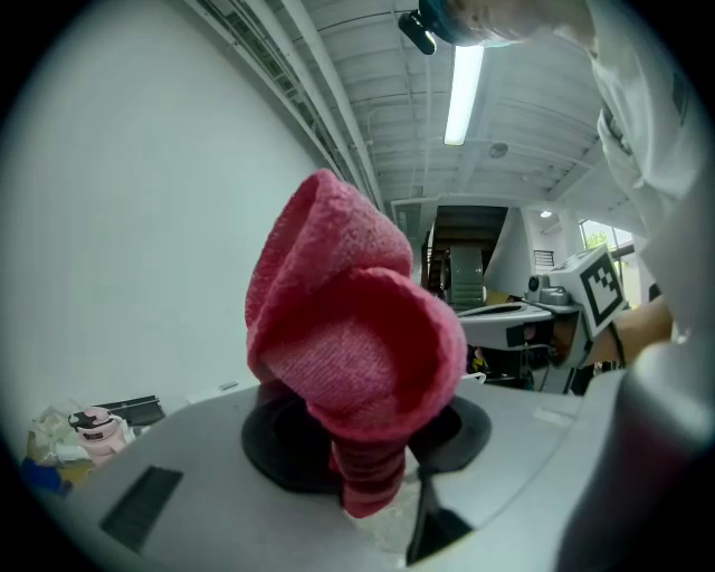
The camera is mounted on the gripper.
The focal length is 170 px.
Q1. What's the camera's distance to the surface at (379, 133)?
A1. The surface at (379, 133) is at a depth of 149.8 centimeters.

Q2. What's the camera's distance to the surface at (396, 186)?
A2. The range from the camera to the surface at (396, 186) is 238.7 centimeters.

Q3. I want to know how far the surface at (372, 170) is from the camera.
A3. In camera coordinates, the surface at (372, 170) has a depth of 175.2 centimeters.

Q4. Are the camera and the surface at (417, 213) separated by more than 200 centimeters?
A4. Yes.

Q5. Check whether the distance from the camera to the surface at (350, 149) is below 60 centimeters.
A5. No.

